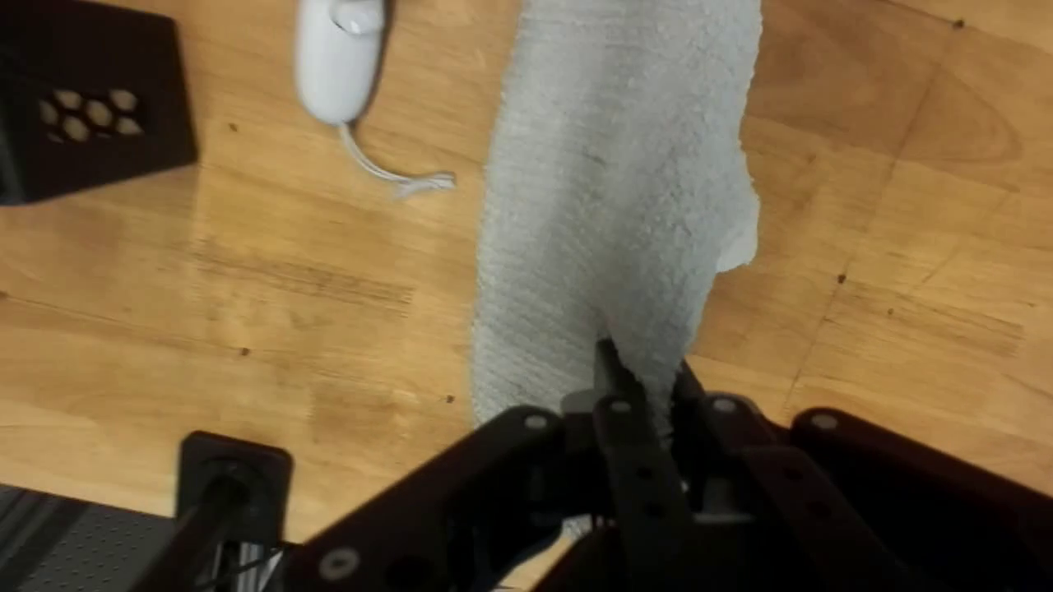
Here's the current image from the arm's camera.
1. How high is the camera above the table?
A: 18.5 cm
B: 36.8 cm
B
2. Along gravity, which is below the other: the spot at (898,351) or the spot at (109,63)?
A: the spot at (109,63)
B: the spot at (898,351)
B
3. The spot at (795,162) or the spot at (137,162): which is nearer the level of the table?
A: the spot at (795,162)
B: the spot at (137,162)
A
